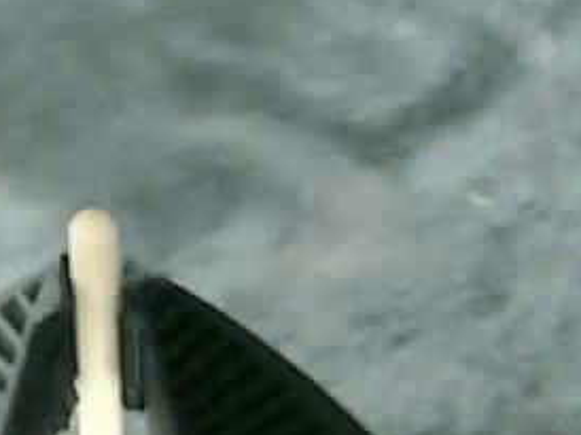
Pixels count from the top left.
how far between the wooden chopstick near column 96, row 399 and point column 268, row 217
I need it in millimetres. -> About 34 millimetres.
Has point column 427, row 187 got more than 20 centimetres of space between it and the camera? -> No.
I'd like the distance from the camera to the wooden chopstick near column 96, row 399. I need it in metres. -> About 0.128 metres.
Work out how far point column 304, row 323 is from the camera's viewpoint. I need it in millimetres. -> About 134 millimetres.
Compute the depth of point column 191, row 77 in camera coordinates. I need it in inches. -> About 4.3 inches.
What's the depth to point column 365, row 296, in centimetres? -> About 13.2 centimetres.
